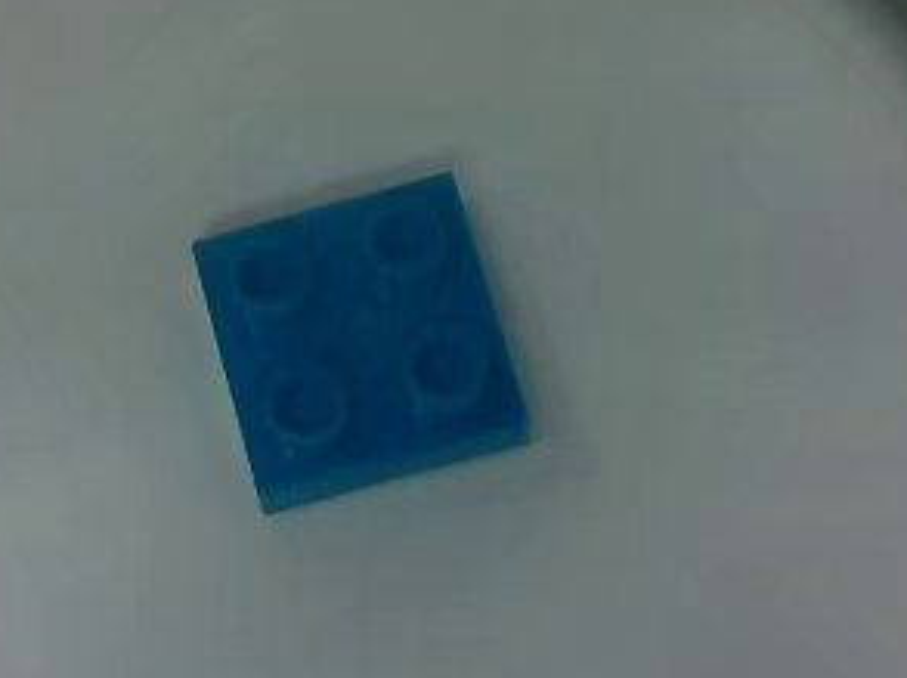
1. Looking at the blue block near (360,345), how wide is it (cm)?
3.2 cm.
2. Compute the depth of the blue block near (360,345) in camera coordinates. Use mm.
211 mm.
